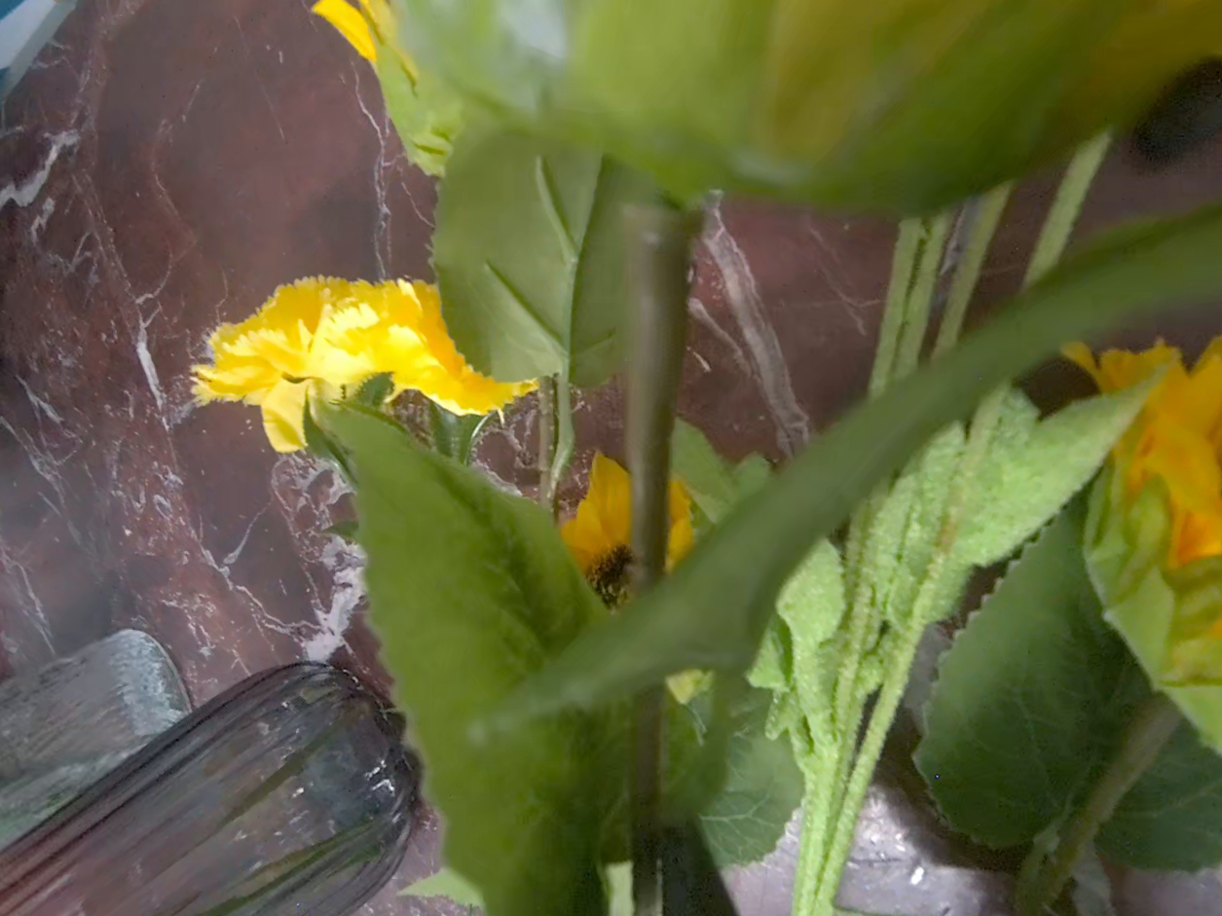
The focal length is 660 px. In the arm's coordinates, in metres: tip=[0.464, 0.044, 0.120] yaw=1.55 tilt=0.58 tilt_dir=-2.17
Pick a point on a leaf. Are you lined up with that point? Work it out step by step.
Leaf: pixel (529, 841)
Going straight down, the gripper lands at: (748, 660)
Error right in the image ≈ 0.006 m (measured in the arm's xy plane; from this camera angle, the point appears left of the landing spot)
Error up in the image ≈ 0.019 m (measured in the arm's xy plane; from this camera angle, the point appears below the landing spot)
Image right, in the arm's axes = (cos(yaw), sin(yaw)) = (cos(1.55), sin(1.55)) = (0.021, 1.000)
Image up, in the arm's axes = (-sin(yaw), cos(yaw)) = (-1.000, 0.021)
Move = error right × image right + error up × image up = 0.006 × (0.021, 1.000) + 0.019 × (-1.000, 0.021) = (-0.019, 0.006) m
New position = tip + move = (0.464, 0.044) + (-0.019, 0.006) = (0.445, 0.050) m
Length of the move = √((-0.019)² + 0.006²) = 0.01992 m
Lined up (within 0.02 m)? 0.01992 < 0.02, so yes
